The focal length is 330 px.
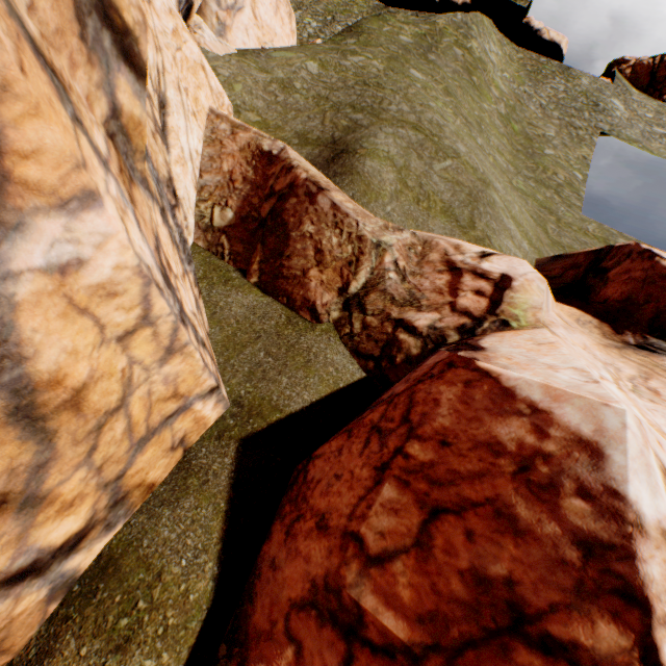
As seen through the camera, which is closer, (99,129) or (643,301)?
(99,129)

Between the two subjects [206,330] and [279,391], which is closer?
[279,391]

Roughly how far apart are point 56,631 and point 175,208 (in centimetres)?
745

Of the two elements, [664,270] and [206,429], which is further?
[664,270]

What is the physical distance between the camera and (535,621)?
298 centimetres

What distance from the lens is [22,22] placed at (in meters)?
2.89

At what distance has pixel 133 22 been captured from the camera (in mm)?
4426

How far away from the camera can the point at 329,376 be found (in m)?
7.67

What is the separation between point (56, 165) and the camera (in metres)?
3.01

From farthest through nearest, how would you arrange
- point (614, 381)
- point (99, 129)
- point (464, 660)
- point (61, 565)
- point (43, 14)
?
1. point (614, 381)
2. point (61, 565)
3. point (99, 129)
4. point (43, 14)
5. point (464, 660)

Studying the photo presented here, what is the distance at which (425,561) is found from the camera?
3.69 metres

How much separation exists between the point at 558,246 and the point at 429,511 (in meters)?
16.2

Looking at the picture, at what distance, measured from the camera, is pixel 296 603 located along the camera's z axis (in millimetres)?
4082

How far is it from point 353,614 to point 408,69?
2617 cm

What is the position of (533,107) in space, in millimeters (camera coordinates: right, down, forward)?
(17680, -19885, 29391)

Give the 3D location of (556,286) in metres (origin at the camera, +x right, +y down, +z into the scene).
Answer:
(7.66, -1.59, 11.42)

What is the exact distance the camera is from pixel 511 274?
8305 mm

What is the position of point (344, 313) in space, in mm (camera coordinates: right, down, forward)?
(312, -502, 8680)

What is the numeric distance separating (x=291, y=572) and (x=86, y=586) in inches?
124

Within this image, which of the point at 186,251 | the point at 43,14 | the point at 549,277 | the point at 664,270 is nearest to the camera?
the point at 43,14

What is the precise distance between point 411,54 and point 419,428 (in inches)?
1086

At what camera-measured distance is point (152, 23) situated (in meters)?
8.96

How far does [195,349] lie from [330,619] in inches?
165
